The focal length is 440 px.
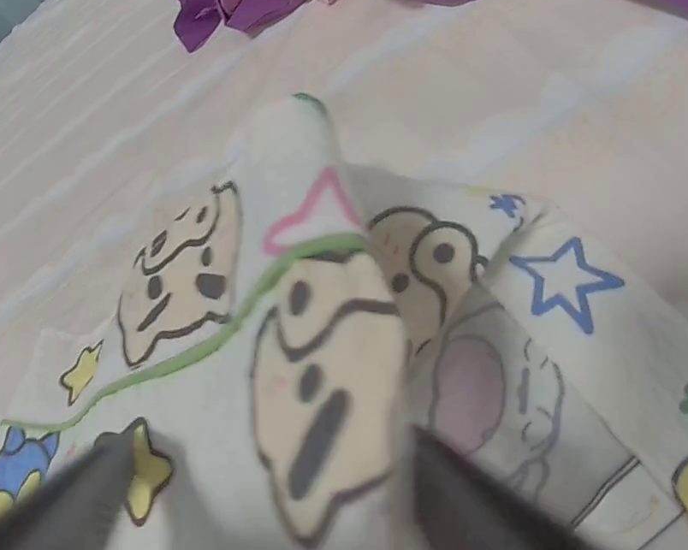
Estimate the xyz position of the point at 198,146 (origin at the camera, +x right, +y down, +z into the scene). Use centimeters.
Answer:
(-7.1, -6.3, 20.4)

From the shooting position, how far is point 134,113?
0.253m

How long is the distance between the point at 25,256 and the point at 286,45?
0.204m

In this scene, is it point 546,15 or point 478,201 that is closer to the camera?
point 478,201

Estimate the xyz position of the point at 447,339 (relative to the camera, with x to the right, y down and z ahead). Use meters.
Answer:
(0.027, 0.017, 0.117)

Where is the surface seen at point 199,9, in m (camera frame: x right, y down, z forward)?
(-0.094, -0.181, 0.257)

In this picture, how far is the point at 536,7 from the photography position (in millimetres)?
159

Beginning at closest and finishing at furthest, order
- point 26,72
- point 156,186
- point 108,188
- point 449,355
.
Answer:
point 449,355 → point 156,186 → point 108,188 → point 26,72

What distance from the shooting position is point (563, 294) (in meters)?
0.110

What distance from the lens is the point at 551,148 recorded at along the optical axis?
13.3 cm

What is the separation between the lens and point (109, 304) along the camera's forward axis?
18.1cm

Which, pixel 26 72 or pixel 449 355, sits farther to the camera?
pixel 26 72

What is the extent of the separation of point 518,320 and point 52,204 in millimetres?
271

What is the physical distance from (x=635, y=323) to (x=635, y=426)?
23 millimetres

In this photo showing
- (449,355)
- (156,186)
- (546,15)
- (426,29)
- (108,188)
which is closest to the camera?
(449,355)

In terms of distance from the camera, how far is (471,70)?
0.159 metres

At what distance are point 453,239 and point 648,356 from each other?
5.4 cm

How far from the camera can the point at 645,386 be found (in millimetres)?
95

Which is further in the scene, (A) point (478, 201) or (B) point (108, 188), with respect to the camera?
(B) point (108, 188)

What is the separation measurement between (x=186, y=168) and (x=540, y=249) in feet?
0.518

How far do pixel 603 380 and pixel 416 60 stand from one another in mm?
137

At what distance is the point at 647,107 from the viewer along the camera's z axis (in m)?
0.124

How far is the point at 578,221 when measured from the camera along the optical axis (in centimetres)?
12.0
